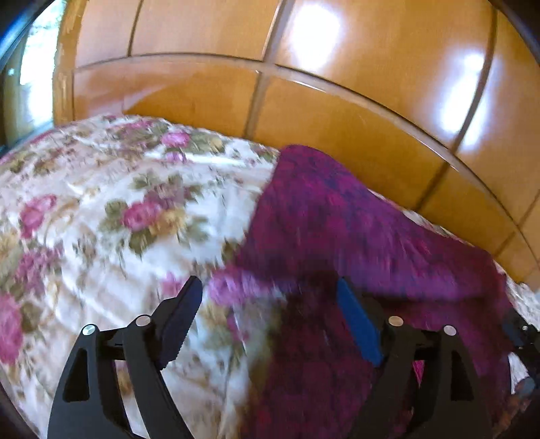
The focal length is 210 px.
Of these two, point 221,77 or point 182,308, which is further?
point 221,77

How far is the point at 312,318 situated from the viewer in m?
0.130

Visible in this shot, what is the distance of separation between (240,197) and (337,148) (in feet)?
0.795

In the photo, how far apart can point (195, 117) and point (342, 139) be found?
0.987 feet

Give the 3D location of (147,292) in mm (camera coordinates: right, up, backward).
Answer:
(-82, -45, -119)

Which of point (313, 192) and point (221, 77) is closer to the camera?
point (313, 192)

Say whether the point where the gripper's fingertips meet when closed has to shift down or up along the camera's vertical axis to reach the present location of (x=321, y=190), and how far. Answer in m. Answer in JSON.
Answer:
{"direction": "up", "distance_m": 0.065}

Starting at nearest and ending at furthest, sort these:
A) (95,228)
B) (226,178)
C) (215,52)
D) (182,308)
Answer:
(182,308) → (95,228) → (226,178) → (215,52)

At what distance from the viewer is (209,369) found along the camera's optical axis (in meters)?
0.099

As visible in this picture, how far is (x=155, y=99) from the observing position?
367 millimetres

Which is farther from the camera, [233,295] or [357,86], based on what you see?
[357,86]

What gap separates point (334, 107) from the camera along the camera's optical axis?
30.9cm

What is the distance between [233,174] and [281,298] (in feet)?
0.535

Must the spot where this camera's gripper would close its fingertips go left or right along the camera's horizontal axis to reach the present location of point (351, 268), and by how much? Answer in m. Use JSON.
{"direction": "right", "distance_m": 0.056}

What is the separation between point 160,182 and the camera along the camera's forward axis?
0.193m

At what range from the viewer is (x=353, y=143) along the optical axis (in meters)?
0.339

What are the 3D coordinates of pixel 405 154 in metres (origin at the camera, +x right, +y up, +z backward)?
(0.256, 0.137, -0.316)

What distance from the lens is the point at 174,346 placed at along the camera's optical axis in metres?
0.069

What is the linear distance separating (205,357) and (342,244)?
11.8 centimetres

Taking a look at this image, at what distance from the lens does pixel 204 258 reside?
0.151m

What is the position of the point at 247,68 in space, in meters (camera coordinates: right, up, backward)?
(-0.040, 0.286, -0.297)

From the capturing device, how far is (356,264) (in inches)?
5.25

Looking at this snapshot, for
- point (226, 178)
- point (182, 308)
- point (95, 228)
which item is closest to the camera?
point (182, 308)

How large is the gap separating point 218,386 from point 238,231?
0.123 metres

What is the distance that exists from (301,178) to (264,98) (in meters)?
0.245

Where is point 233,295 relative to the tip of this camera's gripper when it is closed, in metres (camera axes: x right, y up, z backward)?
(-0.025, -0.013, -0.008)

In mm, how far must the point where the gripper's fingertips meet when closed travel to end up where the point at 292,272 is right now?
18
